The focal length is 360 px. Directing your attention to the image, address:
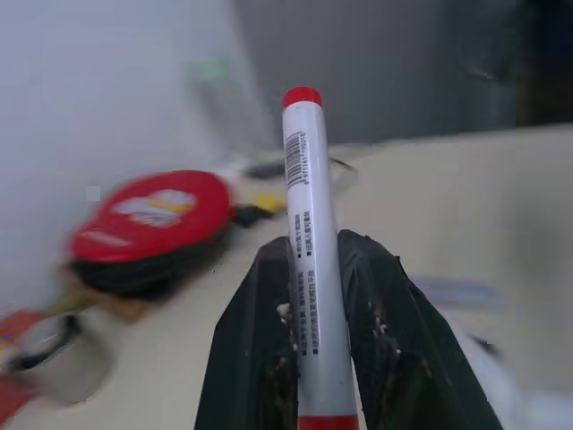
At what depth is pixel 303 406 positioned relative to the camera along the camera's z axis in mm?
78

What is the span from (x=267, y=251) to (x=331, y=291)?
19mm

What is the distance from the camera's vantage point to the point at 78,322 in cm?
38.0

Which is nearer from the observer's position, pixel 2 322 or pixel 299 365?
pixel 299 365

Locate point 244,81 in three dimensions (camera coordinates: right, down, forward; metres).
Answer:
(-0.102, -0.332, 0.862)

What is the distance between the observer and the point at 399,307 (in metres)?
0.07

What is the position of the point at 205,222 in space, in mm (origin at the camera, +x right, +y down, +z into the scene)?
(-108, 8, 473)

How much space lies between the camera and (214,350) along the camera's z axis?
2.49 inches

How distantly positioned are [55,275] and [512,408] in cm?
59.7

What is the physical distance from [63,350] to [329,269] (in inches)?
14.54

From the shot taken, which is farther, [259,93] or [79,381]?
[259,93]

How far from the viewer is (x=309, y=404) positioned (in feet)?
0.25

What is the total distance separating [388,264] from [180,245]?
0.40m

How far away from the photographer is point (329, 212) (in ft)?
0.33

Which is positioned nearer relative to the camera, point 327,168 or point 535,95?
point 327,168

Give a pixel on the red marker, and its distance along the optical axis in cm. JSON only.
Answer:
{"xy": [306, 252], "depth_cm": 9.3}

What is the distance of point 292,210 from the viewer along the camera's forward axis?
10.2cm

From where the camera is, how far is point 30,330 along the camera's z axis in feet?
1.23
